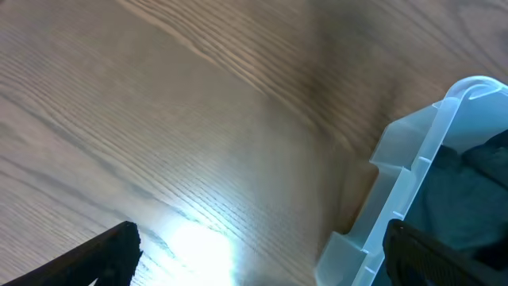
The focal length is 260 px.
- to reach the container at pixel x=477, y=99 the gripper should move how much each direction in its frame
Give it in cm. Format: JSON Positive means right and down and forward.
- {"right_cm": 20.0, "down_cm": -0.7, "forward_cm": 15.3}
